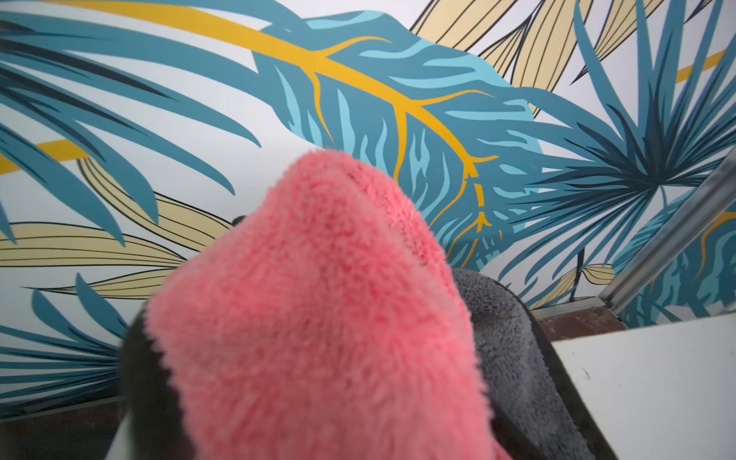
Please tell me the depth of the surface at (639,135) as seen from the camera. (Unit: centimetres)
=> about 34.1 centimeters
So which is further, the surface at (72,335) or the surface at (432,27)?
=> the surface at (72,335)
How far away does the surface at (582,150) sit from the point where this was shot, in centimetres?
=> about 33.7 centimeters
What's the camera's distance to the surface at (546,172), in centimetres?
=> about 34.6 centimeters
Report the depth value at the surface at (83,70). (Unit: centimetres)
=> about 18.8 centimeters
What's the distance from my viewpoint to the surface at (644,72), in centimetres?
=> about 28.9 centimeters
